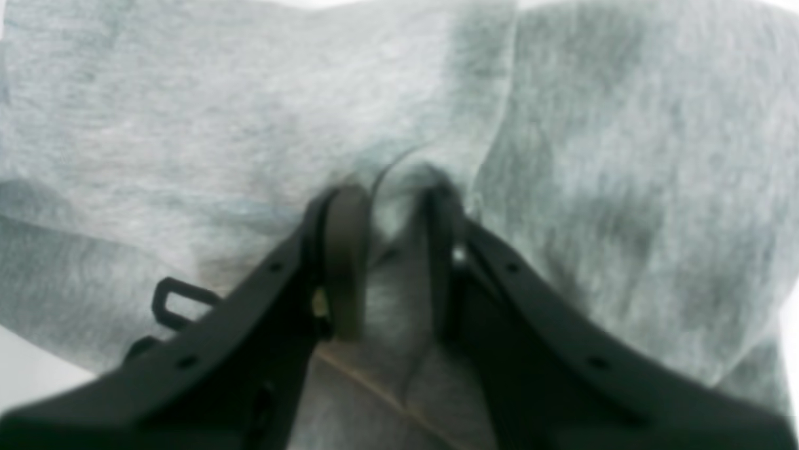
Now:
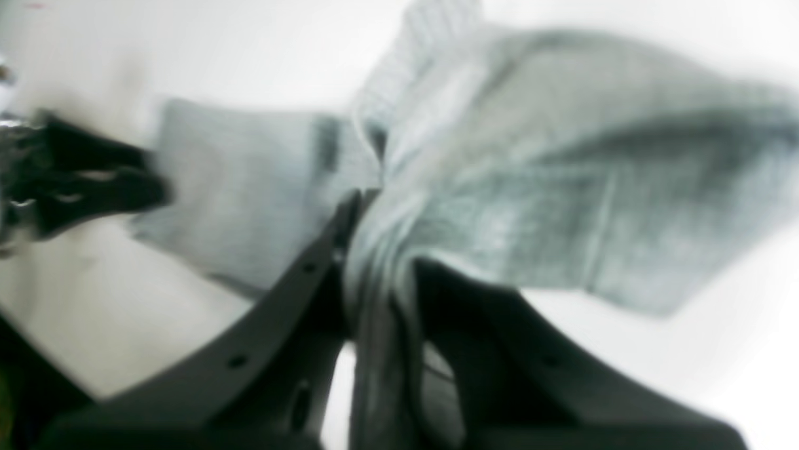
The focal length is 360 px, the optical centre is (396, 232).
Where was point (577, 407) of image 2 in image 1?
on the gripper
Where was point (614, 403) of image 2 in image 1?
on the gripper
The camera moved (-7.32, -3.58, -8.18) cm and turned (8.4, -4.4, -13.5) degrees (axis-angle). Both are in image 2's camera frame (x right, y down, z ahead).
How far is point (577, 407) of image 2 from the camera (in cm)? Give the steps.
In image 1: it moves with the camera, so can't triangulate
Estimated depth ≈ 4.8 cm
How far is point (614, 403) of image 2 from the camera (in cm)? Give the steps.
In image 1: it moves with the camera, so can't triangulate
Estimated depth ≈ 4.8 cm
